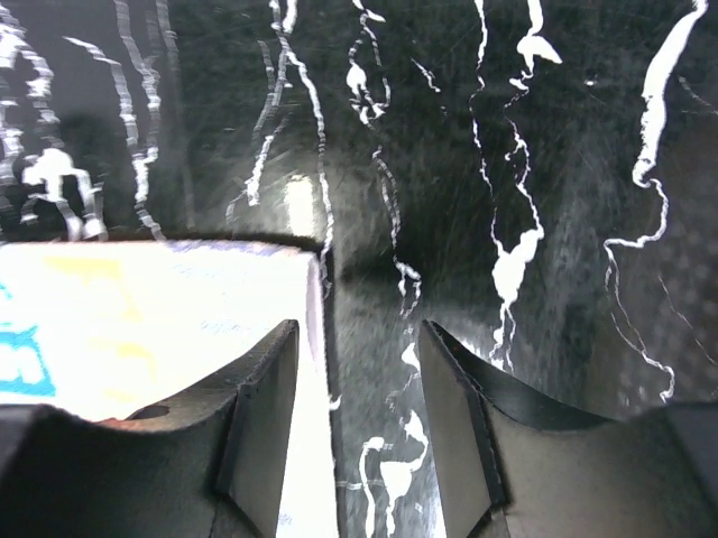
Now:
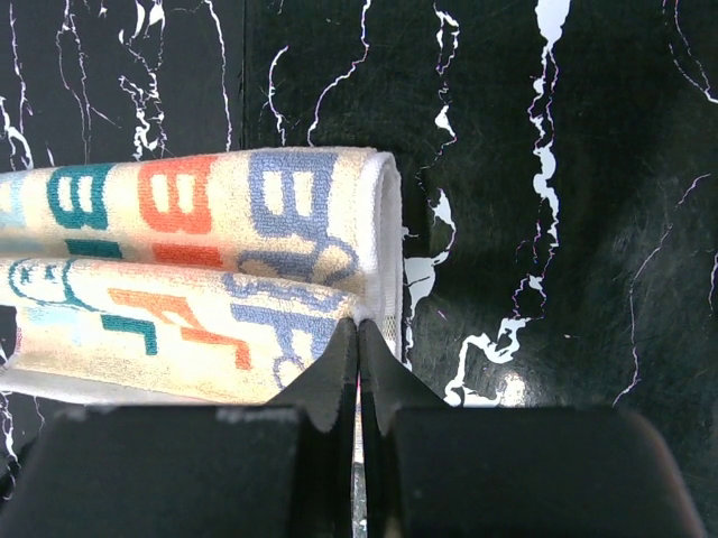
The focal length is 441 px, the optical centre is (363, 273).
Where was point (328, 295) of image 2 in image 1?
out of view
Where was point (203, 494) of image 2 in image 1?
on the gripper
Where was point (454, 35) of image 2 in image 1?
[416, 285]
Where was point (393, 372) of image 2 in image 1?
on the gripper
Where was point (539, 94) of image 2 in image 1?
[498, 342]
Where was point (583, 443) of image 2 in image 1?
on the gripper
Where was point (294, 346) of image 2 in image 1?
out of view
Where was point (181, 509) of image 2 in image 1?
on the gripper
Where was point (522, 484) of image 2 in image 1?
on the gripper
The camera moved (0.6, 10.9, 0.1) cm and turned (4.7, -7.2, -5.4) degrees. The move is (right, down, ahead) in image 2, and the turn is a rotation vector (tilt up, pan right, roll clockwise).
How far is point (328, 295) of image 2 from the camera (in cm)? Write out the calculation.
In image 1: out of view, so can't triangulate
Depth ≈ 15.0 cm
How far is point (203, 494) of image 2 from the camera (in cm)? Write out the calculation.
In image 1: it moves with the camera, so can't triangulate
Depth ≈ 3.0 cm
